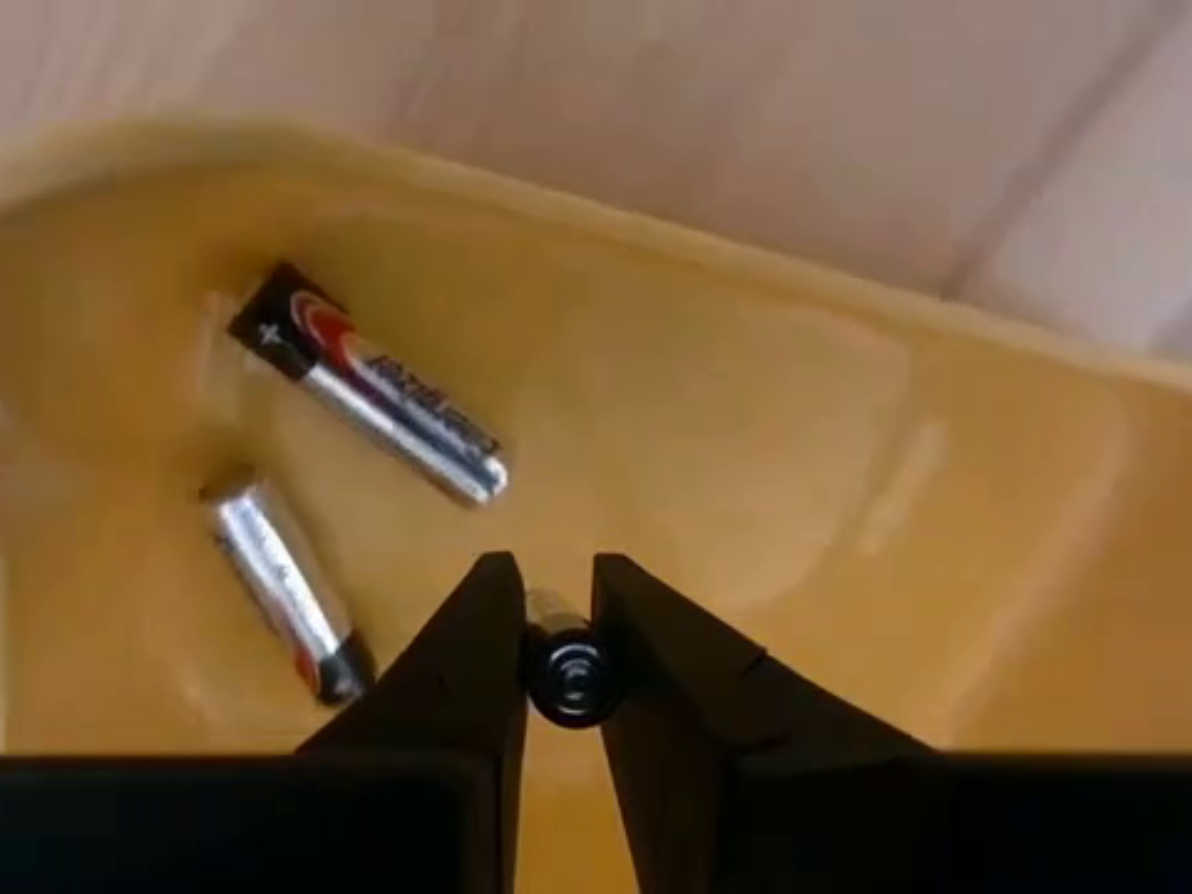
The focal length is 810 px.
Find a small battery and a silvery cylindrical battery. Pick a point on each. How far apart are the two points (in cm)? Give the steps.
Small battery: pixel (289, 326), depth ≈ 12.7 cm
Silvery cylindrical battery: pixel (257, 530), depth ≈ 14.0 cm
Difference across the image ≈ 3.4 cm
Depth difference = 14.0 - 12.7 = 1.3 cm
Straight-line distance = √(difference across the image² + depth difference²) = √(3.4² + 1.3²) = 3.6 cm
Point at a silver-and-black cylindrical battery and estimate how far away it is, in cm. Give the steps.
Position in the image: (569, 669)
Edge pixels: (526, 607), (597, 721)
Size in the image = √((597 - 526)² + (721 - 607)²) = 134 px
Physical size ≈ 1.5 cm
Distance = focal length × physical size / size in the image = 810 × 1.5 / 134 = 9.1 cm
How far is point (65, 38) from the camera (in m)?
0.11
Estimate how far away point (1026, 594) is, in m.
0.16
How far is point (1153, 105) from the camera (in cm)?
13.1
